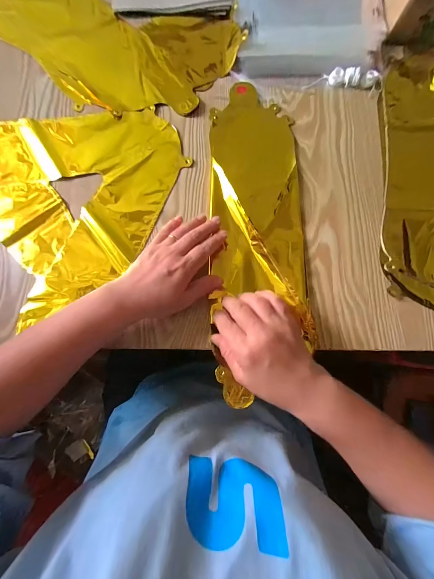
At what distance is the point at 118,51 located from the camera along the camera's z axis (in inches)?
16.10

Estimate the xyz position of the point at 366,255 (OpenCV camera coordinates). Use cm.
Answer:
(20.6, -4.6, 34.3)

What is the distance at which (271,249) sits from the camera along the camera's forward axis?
0.334 meters

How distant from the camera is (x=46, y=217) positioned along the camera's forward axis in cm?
34.6

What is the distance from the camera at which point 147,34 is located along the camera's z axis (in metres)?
0.415

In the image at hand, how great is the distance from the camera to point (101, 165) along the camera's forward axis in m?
0.369

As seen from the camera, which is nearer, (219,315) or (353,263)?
(219,315)

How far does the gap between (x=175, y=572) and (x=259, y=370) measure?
0.471ft

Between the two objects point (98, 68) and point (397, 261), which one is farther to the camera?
point (98, 68)

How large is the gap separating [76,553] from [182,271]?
0.752 ft

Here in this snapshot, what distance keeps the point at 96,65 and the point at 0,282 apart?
37.3 cm

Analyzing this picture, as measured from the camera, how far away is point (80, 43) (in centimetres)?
41.8

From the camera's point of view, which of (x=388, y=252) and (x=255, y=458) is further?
(x=388, y=252)

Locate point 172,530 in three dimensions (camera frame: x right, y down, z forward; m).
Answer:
(-0.030, 0.159, 0.164)

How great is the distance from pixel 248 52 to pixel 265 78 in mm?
46

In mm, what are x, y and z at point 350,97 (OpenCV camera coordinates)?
(214, -308, 398)

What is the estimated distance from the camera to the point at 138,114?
15.08 inches

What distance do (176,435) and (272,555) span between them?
0.118m

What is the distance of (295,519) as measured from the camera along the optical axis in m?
0.176

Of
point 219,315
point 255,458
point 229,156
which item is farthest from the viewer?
point 229,156

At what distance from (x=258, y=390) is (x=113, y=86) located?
1.622 ft

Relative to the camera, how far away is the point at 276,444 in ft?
0.857

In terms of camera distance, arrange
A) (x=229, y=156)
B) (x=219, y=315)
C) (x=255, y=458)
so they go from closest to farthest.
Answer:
(x=255, y=458), (x=219, y=315), (x=229, y=156)
